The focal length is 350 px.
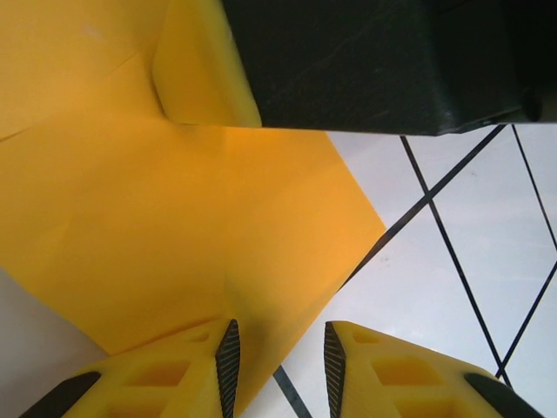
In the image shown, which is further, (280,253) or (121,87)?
(280,253)

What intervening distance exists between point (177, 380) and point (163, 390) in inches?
0.53

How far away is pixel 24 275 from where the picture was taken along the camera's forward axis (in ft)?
0.246

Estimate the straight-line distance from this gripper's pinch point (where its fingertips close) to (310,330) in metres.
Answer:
0.023

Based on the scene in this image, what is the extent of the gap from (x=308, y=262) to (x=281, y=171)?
3.2 centimetres

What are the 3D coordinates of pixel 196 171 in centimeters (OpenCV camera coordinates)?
(-2.3, -1.1, 9.8)

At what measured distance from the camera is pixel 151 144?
0.302 feet

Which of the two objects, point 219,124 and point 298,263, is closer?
point 219,124

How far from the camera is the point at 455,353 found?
6.09 inches

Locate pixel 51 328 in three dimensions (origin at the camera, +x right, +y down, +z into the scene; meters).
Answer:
(-0.051, 0.026, 0.077)

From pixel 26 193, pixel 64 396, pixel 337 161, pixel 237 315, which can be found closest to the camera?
pixel 64 396

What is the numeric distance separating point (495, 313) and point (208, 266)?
15.8cm

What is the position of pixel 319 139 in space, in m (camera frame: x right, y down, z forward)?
(0.015, -0.025, 0.123)

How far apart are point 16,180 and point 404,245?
131mm

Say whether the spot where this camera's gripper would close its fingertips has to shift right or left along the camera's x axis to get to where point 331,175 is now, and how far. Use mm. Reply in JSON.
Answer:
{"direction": "right", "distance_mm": 18}

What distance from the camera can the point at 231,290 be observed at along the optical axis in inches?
3.95

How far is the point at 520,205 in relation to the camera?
7.93 inches

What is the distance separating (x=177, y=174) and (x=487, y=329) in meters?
0.168

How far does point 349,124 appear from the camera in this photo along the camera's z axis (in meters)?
0.061

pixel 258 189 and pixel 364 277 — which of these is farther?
pixel 364 277

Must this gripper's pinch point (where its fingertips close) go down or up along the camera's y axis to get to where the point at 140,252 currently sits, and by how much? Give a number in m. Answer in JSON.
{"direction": "up", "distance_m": 0.023}

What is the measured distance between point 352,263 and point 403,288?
1.17 inches

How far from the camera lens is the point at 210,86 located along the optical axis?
7.1cm

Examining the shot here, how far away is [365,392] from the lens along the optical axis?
0.190 feet

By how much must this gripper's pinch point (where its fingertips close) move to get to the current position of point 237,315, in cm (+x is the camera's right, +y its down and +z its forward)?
(-1.3, -0.4, 0.7)

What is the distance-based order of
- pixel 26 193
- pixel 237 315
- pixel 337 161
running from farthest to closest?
pixel 337 161 > pixel 237 315 > pixel 26 193

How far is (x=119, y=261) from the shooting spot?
8.5 centimetres
